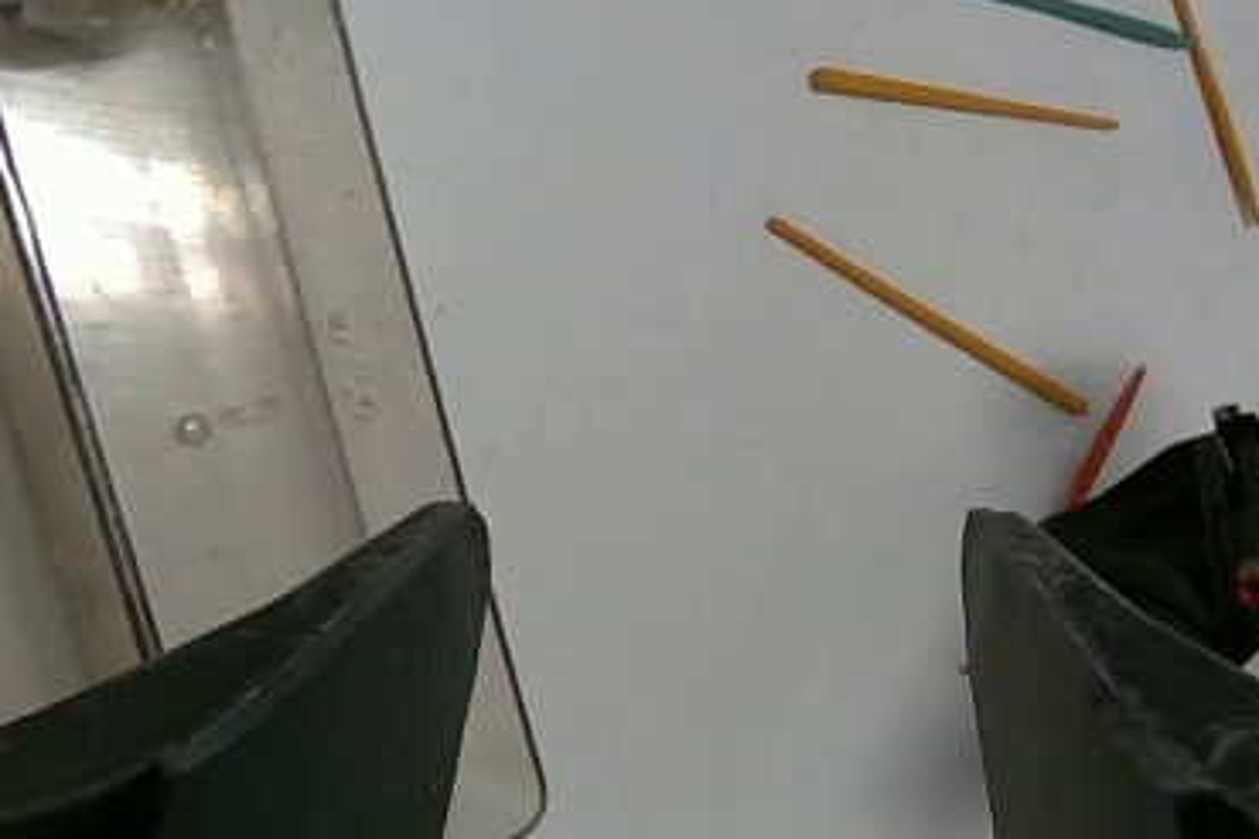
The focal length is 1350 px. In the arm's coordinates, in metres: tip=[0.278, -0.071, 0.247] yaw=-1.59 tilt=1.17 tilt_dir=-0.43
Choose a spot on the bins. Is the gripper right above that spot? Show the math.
Bins: at (145, 308)
Where the gripper would land: (138, 543)
Gap right in the picture ≈ 0.007 m
Gap up in the picture ≈ 0.059 m
Picture right, in the arm's axes = (cos(yaw), sin(yaw)) = (cos(-1.59), sin(-1.59)) = (-0.019, -1.000)
Picture up, in the arm's axes = (-sin(yaw), cos(yaw)) = (1.000, -0.019)
Move = gap right × picture right + gap up × picture up = 0.007 × (-0.019, -1.000) + 0.059 × (1.000, -0.019) = (0.059, -0.008) m
New position = tip + move = (0.278, -0.071) + (0.059, -0.008) = (0.337, -0.079) m
Length of the move = √(0.059² + (-0.008)²) = 0.060 m
Lined up (within 0.02 m)? 0.060 ≥ 0.02, so no
